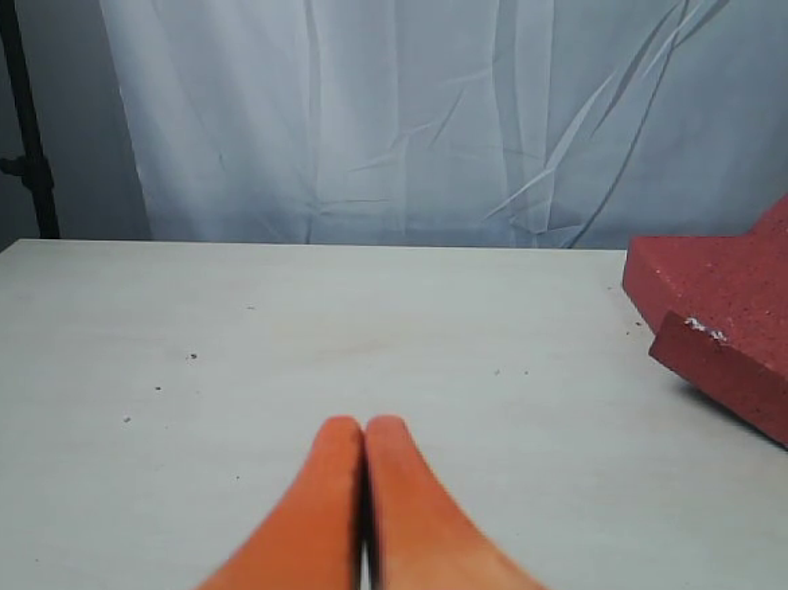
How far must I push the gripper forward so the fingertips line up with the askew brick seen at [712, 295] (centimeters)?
About 35.2 centimeters.

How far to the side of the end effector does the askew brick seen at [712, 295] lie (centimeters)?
25.6 centimeters right.

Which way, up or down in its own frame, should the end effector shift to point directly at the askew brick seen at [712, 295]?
Down.

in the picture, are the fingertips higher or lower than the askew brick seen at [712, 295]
Lower.

